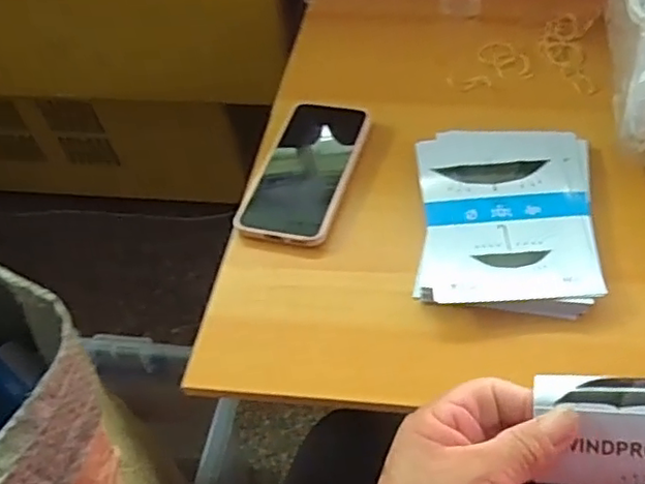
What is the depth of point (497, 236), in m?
0.498
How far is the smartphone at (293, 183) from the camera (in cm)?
55.0
